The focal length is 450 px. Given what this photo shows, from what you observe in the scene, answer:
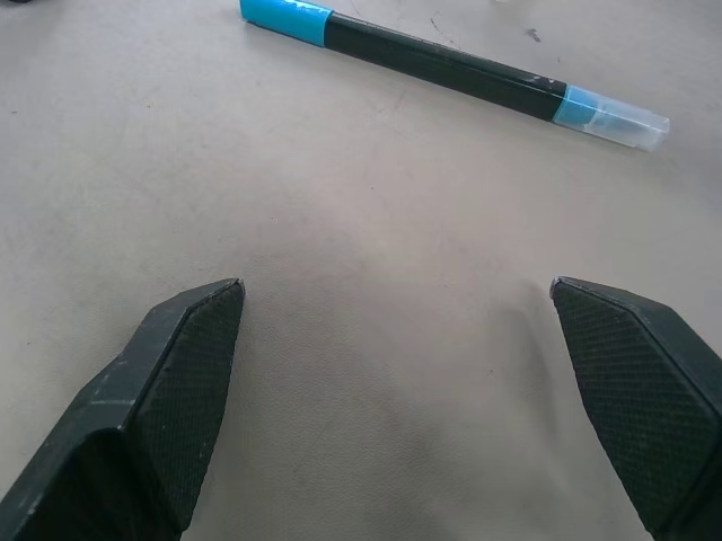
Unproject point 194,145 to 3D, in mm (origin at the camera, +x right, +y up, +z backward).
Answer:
(-46, 35, -122)

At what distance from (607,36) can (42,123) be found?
185mm

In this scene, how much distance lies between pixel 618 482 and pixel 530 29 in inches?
5.68

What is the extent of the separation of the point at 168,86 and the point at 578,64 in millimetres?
132

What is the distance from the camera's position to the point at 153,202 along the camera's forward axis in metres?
0.113

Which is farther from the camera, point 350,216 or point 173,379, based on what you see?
point 350,216

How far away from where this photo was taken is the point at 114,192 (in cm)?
11.4

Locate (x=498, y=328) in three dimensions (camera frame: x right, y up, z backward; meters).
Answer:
(0.032, -0.013, -0.104)

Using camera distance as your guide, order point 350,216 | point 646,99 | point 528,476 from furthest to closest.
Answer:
point 646,99
point 350,216
point 528,476

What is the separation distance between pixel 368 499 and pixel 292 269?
53mm

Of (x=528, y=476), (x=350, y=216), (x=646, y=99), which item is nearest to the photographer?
(x=528, y=476)

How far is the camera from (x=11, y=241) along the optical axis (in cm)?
10.6

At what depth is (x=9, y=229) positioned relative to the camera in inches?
4.21

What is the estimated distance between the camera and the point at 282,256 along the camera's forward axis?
109mm

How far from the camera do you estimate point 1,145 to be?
117 mm

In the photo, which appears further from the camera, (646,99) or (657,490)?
(646,99)

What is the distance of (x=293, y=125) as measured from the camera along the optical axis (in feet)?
0.418

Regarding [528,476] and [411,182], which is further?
[411,182]

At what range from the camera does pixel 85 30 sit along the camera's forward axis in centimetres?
13.9

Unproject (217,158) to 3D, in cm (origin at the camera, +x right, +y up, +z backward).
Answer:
(-3.9, 3.1, -12.0)

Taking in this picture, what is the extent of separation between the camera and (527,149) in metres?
0.130

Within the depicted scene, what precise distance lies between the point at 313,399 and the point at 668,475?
6.2cm
